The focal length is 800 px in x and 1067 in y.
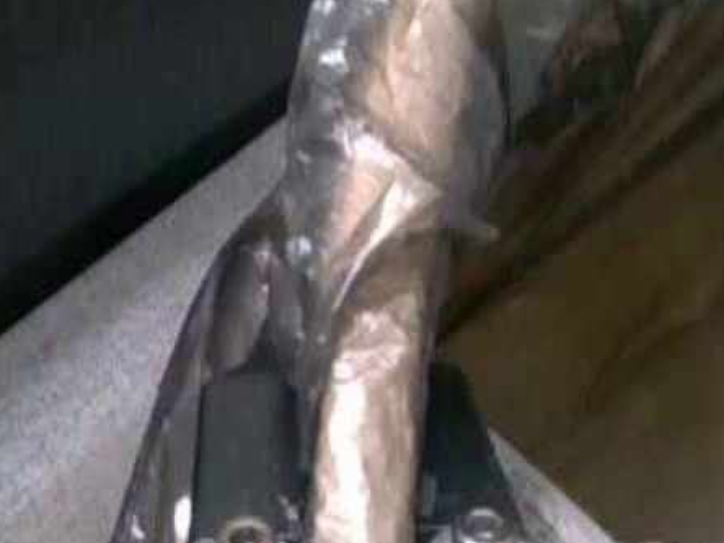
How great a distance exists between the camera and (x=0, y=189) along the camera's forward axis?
26.3cm

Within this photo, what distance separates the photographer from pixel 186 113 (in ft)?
1.012

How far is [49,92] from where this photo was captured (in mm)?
267

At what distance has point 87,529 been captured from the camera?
27.0 centimetres

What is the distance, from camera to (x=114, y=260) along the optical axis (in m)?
0.312

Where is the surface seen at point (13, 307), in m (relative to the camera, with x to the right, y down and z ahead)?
(-0.128, 0.010, 0.286)

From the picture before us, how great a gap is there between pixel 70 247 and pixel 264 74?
94 mm

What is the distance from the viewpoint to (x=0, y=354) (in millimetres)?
285

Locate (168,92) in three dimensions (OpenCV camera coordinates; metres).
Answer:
(-0.072, -0.050, 0.299)

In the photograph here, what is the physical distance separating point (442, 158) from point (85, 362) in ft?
0.677

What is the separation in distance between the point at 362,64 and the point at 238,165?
0.755 ft

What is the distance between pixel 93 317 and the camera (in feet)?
0.976

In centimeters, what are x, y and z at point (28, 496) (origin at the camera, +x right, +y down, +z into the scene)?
(-11.3, 5.7, 26.1)

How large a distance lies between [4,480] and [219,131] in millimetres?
131

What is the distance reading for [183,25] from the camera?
0.966ft

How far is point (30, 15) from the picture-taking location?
256 mm
